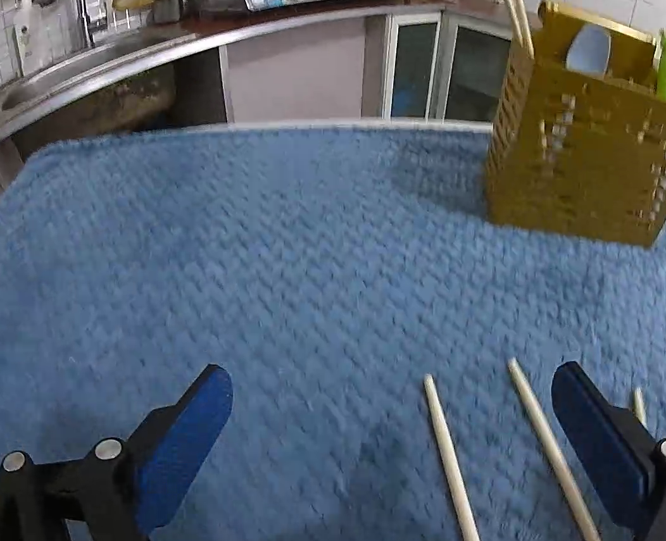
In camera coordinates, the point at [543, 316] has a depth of 21.3 cm.
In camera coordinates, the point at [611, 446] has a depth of 6.3 cm.
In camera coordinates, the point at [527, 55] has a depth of 19.8 cm.
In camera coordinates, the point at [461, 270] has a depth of 24.3 cm.
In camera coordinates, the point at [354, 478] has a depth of 15.7 cm.
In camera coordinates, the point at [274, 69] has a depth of 95.7 cm.
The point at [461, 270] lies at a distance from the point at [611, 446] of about 18.5 cm.
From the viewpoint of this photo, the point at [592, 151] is 21.2 cm away.
